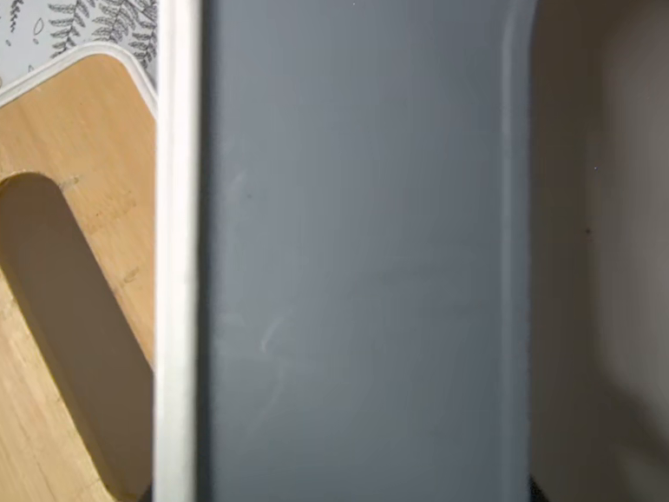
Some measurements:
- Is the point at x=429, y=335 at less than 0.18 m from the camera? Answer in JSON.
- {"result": true}
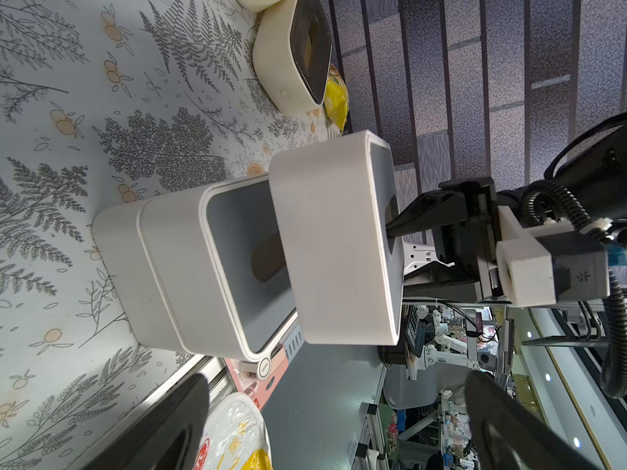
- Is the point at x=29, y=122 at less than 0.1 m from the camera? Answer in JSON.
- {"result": false}
